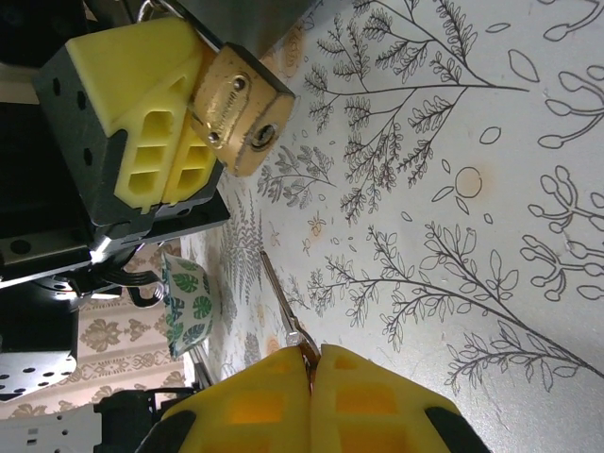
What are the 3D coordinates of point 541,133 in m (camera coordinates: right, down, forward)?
(0.054, -0.021, 0.084)

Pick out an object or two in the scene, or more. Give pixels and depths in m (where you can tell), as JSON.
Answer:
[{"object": "key", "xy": [283, 307]}, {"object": "small brass padlock", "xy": [236, 109], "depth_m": 0.103}]

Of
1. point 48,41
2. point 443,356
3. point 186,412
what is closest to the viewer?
point 186,412

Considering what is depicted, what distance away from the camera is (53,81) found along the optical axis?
12.4 cm

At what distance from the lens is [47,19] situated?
0.162 meters

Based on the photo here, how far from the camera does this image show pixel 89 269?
0.174 metres

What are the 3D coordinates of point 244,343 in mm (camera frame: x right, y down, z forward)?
(-54, 107, 334)

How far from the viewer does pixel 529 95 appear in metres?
0.085

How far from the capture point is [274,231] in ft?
0.802

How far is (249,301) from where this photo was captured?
1.020ft

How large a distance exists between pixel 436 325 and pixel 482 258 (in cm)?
2.9

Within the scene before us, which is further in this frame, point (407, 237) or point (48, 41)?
point (48, 41)

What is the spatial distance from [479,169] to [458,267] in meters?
0.029

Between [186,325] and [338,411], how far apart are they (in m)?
0.342

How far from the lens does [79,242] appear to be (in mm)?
147

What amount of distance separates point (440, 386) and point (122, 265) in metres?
0.153

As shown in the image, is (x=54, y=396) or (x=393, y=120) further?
(x=54, y=396)

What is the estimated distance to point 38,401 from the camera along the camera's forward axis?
68.8 cm
